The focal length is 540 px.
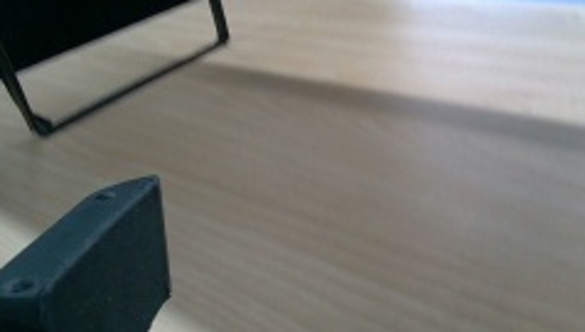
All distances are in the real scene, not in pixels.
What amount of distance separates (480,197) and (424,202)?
0.093ft

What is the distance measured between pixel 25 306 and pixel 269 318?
0.17m

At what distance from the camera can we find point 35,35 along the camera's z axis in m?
1.28

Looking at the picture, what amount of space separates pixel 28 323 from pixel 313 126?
0.30m

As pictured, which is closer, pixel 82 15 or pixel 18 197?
pixel 18 197

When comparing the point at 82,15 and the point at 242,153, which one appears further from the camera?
the point at 82,15

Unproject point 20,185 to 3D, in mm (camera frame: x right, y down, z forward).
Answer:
(-174, 13, 358)

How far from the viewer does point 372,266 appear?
0.774 ft

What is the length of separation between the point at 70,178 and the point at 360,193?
192mm

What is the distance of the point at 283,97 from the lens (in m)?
0.40

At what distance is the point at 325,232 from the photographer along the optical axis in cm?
26.2

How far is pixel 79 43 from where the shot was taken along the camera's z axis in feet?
4.46

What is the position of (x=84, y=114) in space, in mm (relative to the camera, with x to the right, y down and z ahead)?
(-162, -40, 436)

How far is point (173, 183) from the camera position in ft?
1.07

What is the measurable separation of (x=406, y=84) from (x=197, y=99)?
0.16 metres

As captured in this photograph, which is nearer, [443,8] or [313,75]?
[313,75]

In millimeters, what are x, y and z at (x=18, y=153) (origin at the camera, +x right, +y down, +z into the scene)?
(-195, -9, 399)

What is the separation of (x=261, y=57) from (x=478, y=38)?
187 mm

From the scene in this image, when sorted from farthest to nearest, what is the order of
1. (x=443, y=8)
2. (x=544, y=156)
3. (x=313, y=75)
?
(x=443, y=8)
(x=313, y=75)
(x=544, y=156)

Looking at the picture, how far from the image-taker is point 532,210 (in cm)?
24.7

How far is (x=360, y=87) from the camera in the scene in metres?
0.40

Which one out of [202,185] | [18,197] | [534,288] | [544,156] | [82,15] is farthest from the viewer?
[82,15]

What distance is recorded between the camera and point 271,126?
0.37 metres
